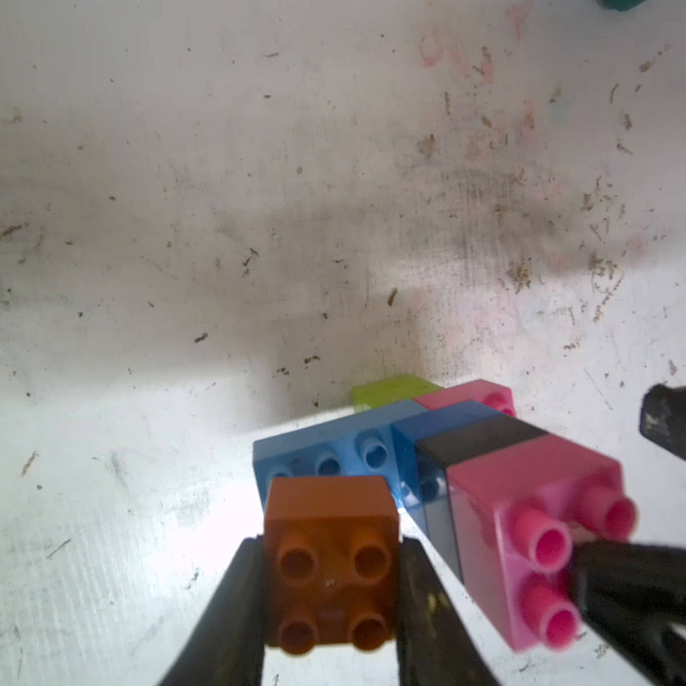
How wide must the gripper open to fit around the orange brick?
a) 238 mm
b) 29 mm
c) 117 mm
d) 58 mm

b) 29 mm

